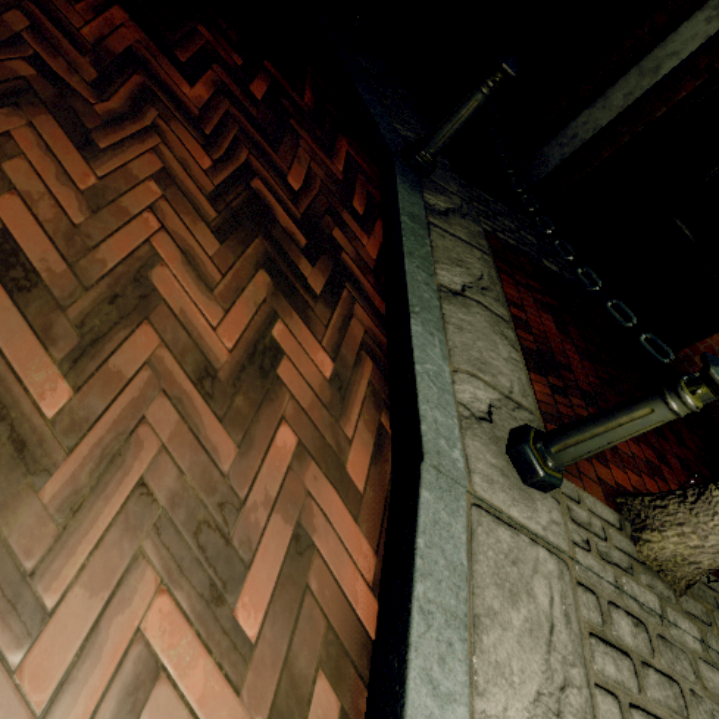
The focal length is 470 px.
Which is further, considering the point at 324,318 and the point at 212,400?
the point at 324,318

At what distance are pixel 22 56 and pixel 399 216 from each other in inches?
78.2

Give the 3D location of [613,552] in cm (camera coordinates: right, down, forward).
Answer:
(121, 91, 241)

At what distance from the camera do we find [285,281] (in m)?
2.13

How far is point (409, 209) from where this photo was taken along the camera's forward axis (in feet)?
9.75

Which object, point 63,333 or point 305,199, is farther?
point 305,199

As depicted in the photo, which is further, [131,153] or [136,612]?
[131,153]

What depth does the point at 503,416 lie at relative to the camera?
2401 millimetres

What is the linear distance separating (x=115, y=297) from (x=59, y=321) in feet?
0.67

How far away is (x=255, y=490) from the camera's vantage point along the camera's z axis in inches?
59.9

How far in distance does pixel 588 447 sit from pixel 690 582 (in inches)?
47.0

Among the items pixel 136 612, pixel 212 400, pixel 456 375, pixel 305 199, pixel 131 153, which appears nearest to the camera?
pixel 136 612

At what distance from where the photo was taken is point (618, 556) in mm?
2417

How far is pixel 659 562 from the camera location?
8.38ft

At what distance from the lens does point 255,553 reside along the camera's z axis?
4.68 ft

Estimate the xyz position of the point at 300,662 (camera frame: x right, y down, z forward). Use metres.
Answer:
(-0.17, 0.84, 1.36)

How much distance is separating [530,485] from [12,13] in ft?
10.0

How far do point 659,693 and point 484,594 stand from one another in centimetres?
102

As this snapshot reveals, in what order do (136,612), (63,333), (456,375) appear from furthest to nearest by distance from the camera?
(456,375), (63,333), (136,612)

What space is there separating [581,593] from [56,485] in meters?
2.03

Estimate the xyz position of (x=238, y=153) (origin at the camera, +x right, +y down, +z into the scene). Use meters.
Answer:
(-0.65, -1.10, 2.40)

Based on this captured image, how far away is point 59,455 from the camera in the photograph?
120cm

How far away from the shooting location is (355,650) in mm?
1488
